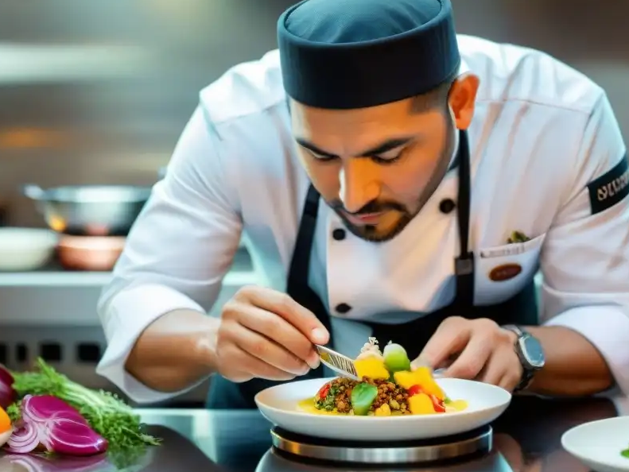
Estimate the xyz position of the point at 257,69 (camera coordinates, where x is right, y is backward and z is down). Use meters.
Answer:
(-0.11, -2.25, -0.33)

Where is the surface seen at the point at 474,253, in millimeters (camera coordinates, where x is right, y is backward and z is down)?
(303, -2138, 32)

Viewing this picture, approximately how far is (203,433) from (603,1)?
209cm

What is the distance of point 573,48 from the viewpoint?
3.28 metres

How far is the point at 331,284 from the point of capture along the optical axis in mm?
2110

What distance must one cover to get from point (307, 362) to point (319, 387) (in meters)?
0.08

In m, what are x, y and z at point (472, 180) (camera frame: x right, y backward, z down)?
(0.30, -2.14, -0.10)

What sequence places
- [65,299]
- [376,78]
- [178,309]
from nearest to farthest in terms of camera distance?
[376,78]
[178,309]
[65,299]

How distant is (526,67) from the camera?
2.20 meters

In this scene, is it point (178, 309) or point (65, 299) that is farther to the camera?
point (65, 299)

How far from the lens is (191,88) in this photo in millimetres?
3388

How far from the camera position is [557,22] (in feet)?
10.7

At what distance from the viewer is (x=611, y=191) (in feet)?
6.90

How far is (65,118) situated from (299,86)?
1.82m

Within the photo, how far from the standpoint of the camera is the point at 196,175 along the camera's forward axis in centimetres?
217

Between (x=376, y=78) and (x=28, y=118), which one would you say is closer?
(x=376, y=78)

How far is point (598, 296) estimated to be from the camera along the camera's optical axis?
2.08 m

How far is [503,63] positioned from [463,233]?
353mm

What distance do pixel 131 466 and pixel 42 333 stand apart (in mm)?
1732

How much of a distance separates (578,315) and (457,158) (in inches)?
14.4

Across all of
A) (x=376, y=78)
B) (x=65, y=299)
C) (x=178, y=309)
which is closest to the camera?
(x=376, y=78)

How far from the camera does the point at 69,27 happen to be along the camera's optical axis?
11.2 feet

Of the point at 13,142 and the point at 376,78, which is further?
the point at 13,142
